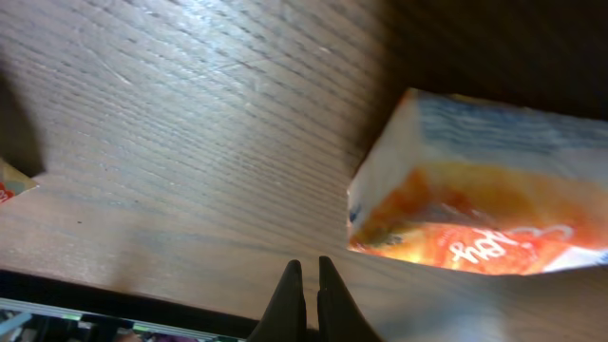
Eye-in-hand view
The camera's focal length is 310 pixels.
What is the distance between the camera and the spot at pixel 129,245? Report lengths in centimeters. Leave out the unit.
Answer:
18.3
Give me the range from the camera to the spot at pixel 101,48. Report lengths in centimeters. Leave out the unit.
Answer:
7.5
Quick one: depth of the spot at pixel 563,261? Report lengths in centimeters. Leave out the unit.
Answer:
7.8
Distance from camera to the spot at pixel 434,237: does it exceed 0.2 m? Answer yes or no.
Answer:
no
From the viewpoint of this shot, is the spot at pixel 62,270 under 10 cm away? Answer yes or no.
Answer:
no
